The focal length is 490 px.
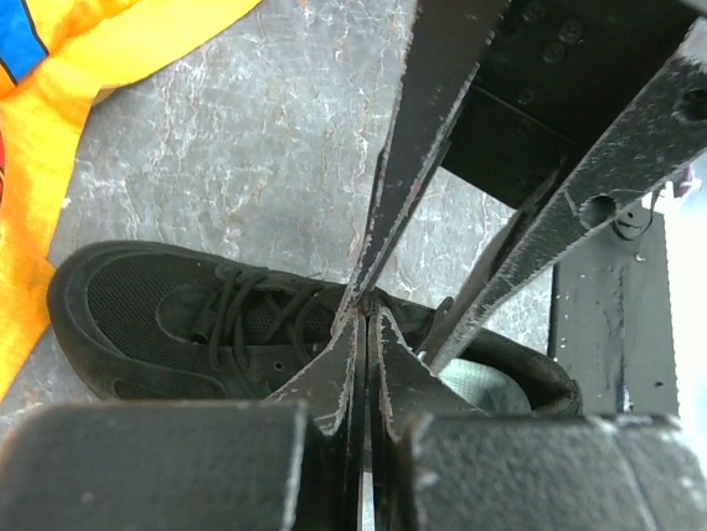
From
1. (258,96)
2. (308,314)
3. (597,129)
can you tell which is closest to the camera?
(597,129)

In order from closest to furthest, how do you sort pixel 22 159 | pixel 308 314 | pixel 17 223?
pixel 308 314 → pixel 17 223 → pixel 22 159

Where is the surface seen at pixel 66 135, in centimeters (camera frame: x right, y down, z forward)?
(-18.7, -8.5, 32.1)

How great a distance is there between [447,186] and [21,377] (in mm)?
316

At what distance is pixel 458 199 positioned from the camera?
0.399m

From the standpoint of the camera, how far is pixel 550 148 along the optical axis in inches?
5.79

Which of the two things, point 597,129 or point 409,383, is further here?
point 597,129

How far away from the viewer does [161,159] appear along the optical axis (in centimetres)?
34.3

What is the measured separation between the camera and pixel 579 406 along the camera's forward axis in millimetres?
226

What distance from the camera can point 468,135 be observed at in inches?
6.49

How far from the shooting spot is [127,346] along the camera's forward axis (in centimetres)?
23.7

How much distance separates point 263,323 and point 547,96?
15.8 cm

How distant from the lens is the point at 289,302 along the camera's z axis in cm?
23.2

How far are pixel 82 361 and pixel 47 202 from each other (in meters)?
0.121

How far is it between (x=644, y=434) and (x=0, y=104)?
14.35 inches

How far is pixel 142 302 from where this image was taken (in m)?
0.237

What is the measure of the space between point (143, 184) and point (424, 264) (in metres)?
0.206

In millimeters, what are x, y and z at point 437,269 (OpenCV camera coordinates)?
(64, 3, 368)

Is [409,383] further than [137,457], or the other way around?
[409,383]

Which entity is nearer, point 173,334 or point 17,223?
point 173,334

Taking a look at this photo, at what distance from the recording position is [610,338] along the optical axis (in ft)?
1.261

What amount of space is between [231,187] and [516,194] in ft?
0.751

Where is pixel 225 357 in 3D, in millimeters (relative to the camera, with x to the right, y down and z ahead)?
(-60, 43, 229)
